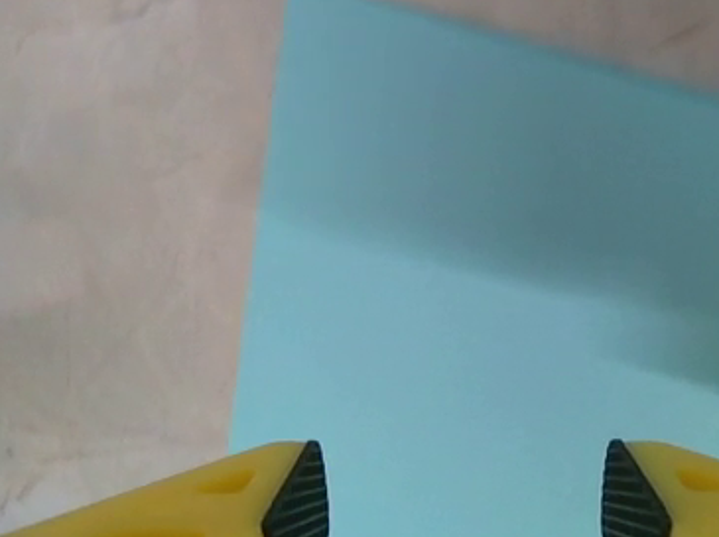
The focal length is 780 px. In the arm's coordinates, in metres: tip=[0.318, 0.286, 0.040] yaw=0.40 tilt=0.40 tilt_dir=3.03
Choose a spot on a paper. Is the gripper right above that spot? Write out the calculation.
Paper: pixel (532, 254)
Spot straight below the gripper: (527, 370)
Offset right in the image ≈ 0.001 m
Offset up in the image ≈ 0.019 m
Image right, in the arm's axes = (cos(yaw), sin(yaw)) = (cos(0.40), sin(0.40)) = (0.921, 0.389)
Image up, in the arm's axes = (-sin(yaw), cos(yaw)) = (-0.389, 0.921)
Move = offset right × image right + offset up × image up = 0.001 × (0.921, 0.389) + 0.019 × (-0.389, 0.921) = (-0.006, 0.018) m
New position = tip + move = (0.318, 0.286) + (-0.006, 0.018) = (0.312, 0.304) m
Length of the move = √((-0.006)² + 0.018²) = 0.019 m
Lined up (within 0.02 m)? 0.019 < 0.02, so yes
